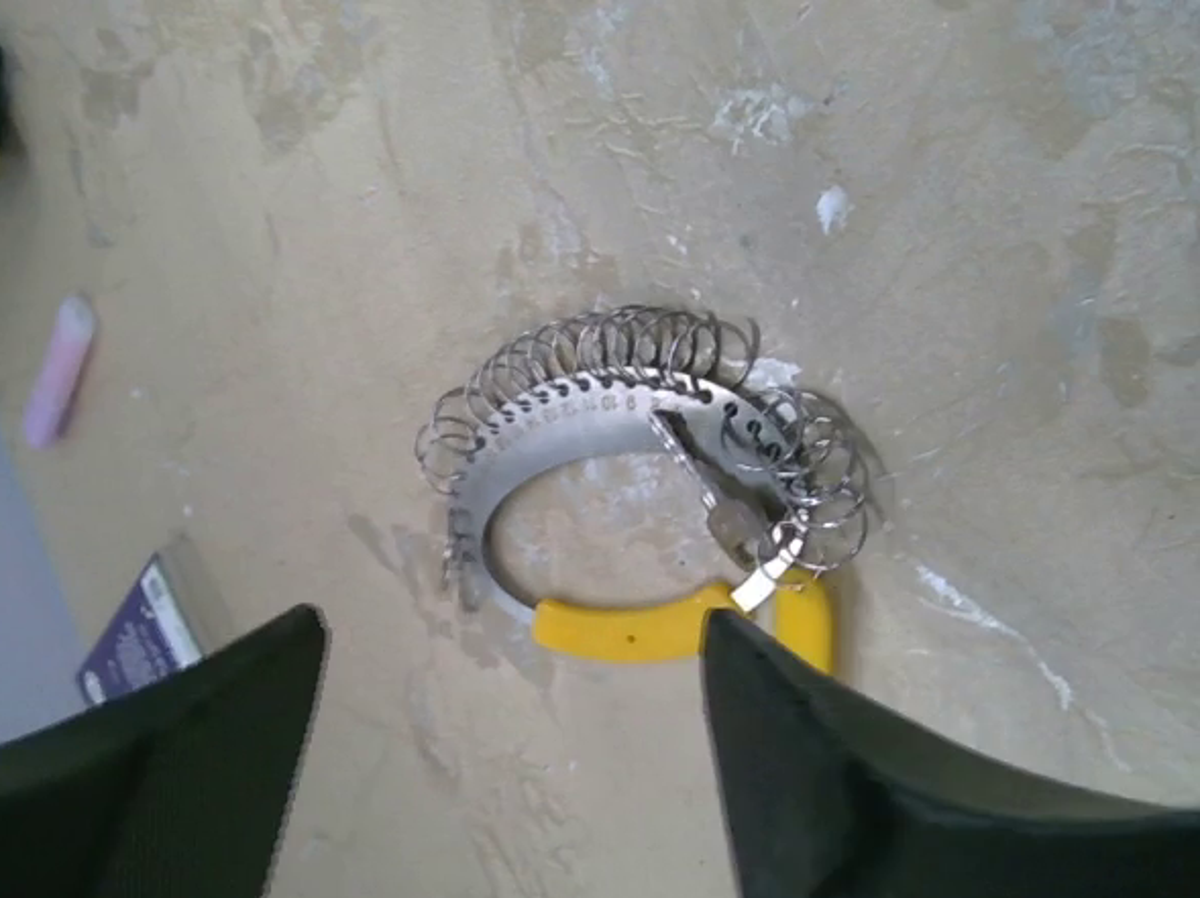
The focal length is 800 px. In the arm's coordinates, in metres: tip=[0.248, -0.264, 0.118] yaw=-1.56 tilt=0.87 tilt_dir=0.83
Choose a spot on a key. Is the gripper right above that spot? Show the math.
Key: at (736, 524)
Going straight down, the gripper lands at: (762, 509)
Offset right in the image ≈ -0.007 m
Offset up in the image ≈ -0.006 m
Image right, in the arm's axes = (cos(yaw), sin(yaw)) = (cos(-1.56), sin(-1.56)) = (0.011, -1.000)
Image up, in the arm's axes = (-sin(yaw), cos(yaw)) = (1.000, 0.011)
Move = offset right × image right + offset up × image up = -0.007 × (0.011, -1.000) + (-0.006) × (1.000, 0.011) = (-0.006, 0.007) m
New position = tip + move = (0.248, -0.264) + (-0.006, 0.007) = (0.242, -0.257) m
Length of the move = √((-0.006)² + 0.007²) = 0.009 m
Lined up (within 0.02 m)? 0.009 < 0.02, so yes
